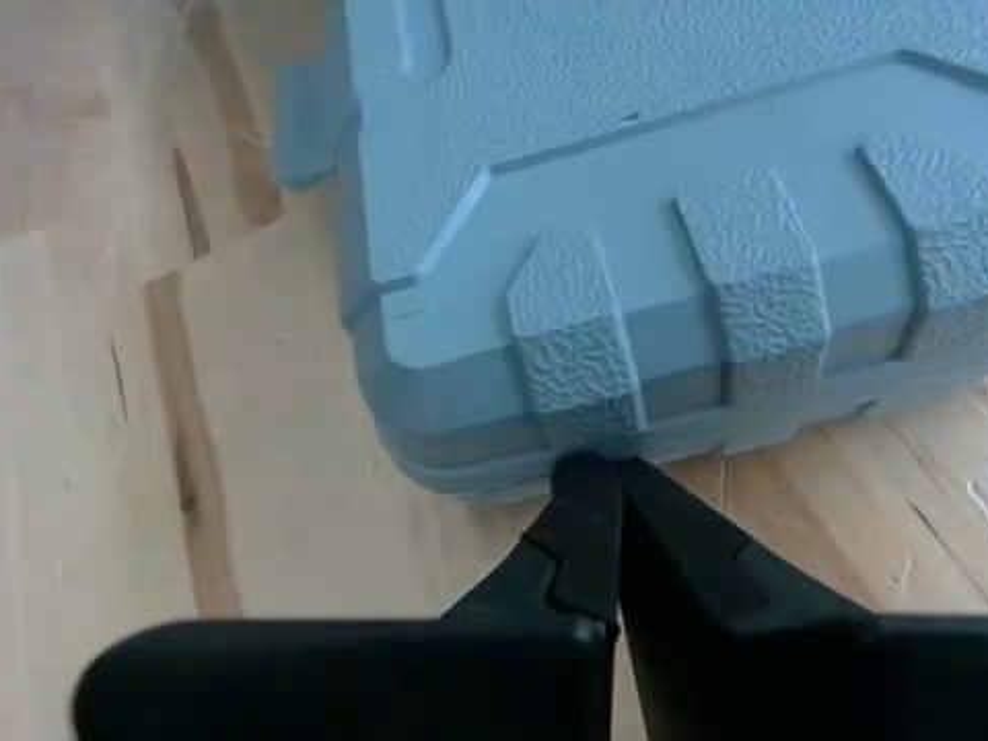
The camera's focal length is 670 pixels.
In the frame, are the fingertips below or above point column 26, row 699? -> above
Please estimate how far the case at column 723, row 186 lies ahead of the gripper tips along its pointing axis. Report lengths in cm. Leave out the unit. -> 0.7
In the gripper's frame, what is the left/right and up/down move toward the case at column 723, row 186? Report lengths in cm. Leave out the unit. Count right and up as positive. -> [+1.4, +4.7]
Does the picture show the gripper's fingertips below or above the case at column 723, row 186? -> below
